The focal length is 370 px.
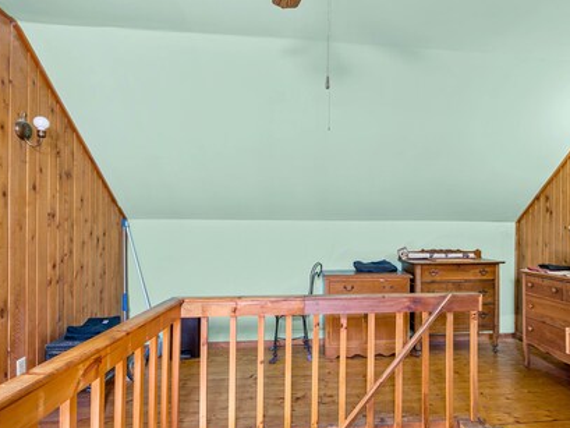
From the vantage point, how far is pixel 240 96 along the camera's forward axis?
2.82 meters

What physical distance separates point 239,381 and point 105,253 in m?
1.69

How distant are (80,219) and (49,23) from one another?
1.38m

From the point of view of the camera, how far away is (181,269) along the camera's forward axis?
393 centimetres

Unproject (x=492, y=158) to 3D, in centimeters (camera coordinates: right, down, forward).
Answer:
(190, -51, 317)

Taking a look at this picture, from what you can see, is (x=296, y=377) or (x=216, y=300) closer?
(x=216, y=300)

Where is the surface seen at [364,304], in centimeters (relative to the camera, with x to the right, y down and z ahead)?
(44, 49, 196)

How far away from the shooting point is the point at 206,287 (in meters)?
3.92

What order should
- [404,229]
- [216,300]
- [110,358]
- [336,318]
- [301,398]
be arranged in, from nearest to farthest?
[110,358] < [216,300] < [301,398] < [336,318] < [404,229]

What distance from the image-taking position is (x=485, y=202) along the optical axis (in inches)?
142

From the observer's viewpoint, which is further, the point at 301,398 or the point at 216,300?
the point at 301,398

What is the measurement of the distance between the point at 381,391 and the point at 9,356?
2.33 metres

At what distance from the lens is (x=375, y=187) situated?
3.47 metres

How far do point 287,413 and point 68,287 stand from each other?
6.56ft

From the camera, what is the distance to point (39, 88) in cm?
275

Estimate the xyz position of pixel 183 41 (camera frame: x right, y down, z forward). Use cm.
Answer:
(-62, -109, 252)

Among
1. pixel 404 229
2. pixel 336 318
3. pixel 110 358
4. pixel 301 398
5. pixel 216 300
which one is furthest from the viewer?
pixel 404 229

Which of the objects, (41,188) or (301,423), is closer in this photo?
(301,423)

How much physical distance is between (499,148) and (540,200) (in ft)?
3.05

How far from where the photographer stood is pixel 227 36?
2491 mm

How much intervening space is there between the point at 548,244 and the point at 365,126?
2.22 m

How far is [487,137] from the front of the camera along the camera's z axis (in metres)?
3.02

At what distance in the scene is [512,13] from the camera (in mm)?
2005
